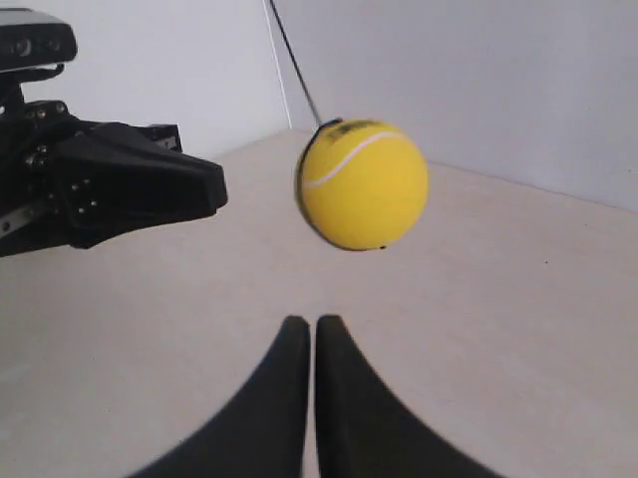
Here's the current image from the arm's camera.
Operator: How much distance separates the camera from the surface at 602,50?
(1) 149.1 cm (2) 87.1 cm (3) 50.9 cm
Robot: (3) 50.9 cm
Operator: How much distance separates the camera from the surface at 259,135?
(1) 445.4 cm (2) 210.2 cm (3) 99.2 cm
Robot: (3) 99.2 cm
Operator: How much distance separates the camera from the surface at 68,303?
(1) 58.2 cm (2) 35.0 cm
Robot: (1) 58.2 cm
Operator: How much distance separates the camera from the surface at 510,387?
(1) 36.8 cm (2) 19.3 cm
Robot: (1) 36.8 cm
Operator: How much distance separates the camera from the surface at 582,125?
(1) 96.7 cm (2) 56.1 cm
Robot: (2) 56.1 cm
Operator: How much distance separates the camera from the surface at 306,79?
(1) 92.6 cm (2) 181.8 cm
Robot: (1) 92.6 cm
